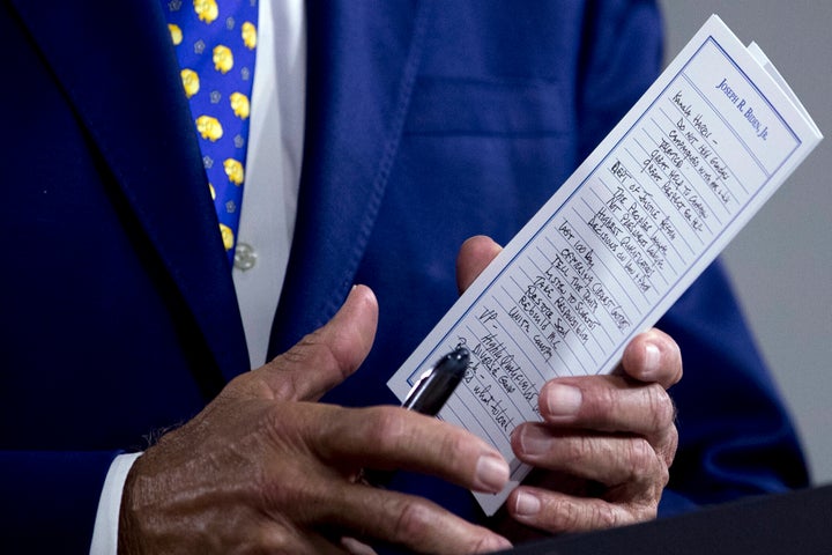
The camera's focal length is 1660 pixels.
How long is the handwritten note at (x=621, y=238), as best you can tell?
[1] 0.771 m
[2] 0.402 m
[3] 1.479 m
[4] 0.210 m
4

For a two-finger grasp, how wide is the handwritten note at (x=621, y=238)?
[1] 0.084 m
[2] 0.032 m
[3] 0.019 m
[4] 0.051 m
1

